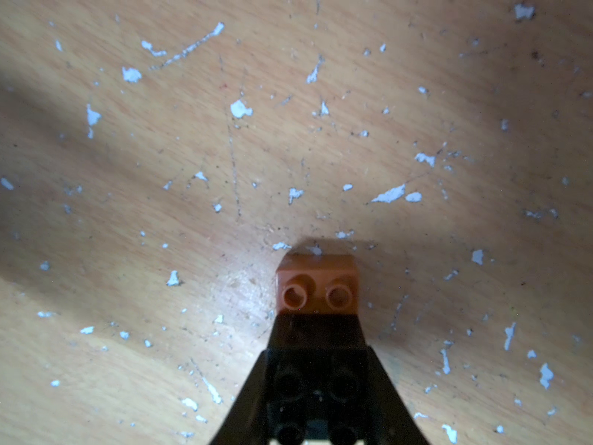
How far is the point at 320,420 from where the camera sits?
0.248 ft

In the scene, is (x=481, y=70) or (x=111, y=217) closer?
(x=481, y=70)

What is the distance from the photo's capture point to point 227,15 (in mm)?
103

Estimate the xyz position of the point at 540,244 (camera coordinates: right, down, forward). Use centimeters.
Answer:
(10.4, 0.9, 10.1)

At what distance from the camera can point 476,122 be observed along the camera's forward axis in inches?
3.86

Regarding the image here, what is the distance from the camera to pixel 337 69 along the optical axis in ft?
0.332

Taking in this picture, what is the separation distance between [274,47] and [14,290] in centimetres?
16.7

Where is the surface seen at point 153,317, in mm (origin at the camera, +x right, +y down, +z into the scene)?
(-69, 43, 125)

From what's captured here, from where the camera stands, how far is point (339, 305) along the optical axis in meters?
0.091

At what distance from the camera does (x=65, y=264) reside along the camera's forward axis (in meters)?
0.126

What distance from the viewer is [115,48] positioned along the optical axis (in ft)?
0.361

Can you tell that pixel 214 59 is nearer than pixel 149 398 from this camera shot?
Yes

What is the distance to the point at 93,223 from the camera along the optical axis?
0.122 m

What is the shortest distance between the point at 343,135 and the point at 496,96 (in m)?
0.062

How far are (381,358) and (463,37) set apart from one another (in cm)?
13.1

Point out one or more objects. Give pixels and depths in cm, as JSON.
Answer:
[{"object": "orange brick", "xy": [315, 278], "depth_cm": 9.1}, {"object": "black brick", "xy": [315, 385], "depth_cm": 7.4}]

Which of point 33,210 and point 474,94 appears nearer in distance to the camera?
point 474,94

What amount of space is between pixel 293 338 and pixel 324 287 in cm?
2.0
